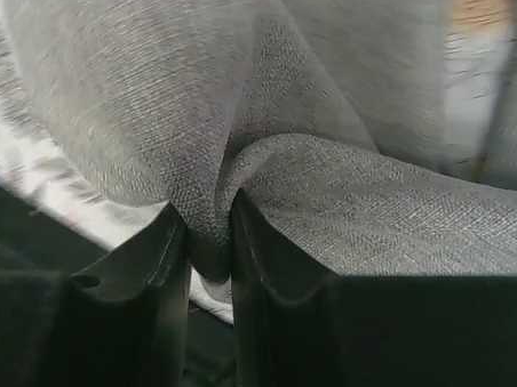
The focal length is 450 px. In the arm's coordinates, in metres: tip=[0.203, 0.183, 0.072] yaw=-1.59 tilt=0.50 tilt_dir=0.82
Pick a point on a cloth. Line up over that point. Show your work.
Cloth: pixel (183, 77)
Going straight down, the gripper lands at: (264, 118)
Gap right in the picture ≈ -0.010 m
Gap up in the picture ≈ 0.040 m
Picture right, in the arm's axes = (cos(yaw), sin(yaw)) = (cos(-1.59), sin(-1.59)) = (-0.019, -1.000)
Picture up, in the arm's axes = (-sin(yaw), cos(yaw)) = (1.000, -0.019)
Move = gap right × picture right + gap up × picture up = -0.010 × (-0.019, -1.000) + 0.040 × (1.000, -0.019) = (0.040, 0.009) m
Goal = tip + move = (0.203, 0.183) + (0.040, 0.009) = (0.243, 0.192) m
Distance to move = √(0.040² + 0.009²) = 0.041 m
Lined up to begin with (within 0.02 m)? 0.041 ≥ 0.02, so no
